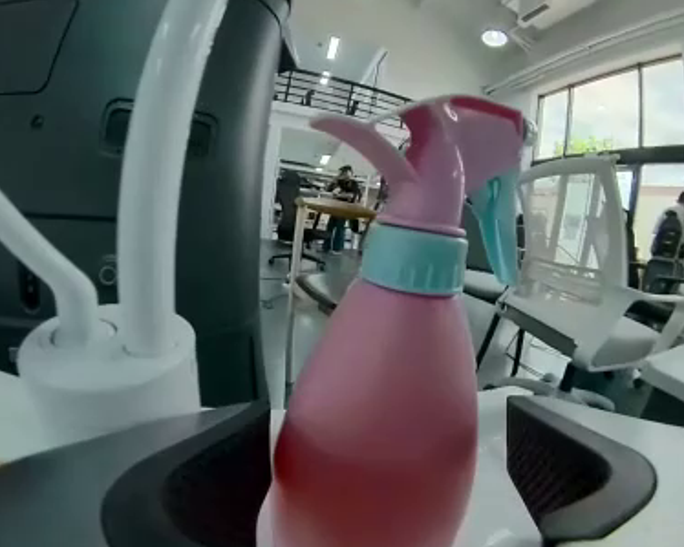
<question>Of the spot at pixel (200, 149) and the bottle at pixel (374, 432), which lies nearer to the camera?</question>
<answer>bottle at pixel (374, 432)</answer>
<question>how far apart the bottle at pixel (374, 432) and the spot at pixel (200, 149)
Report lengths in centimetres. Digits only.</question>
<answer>35.1</answer>
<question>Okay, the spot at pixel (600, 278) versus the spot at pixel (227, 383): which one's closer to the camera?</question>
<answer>spot at pixel (227, 383)</answer>
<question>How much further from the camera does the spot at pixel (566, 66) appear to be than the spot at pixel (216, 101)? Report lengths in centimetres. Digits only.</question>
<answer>341.3</answer>
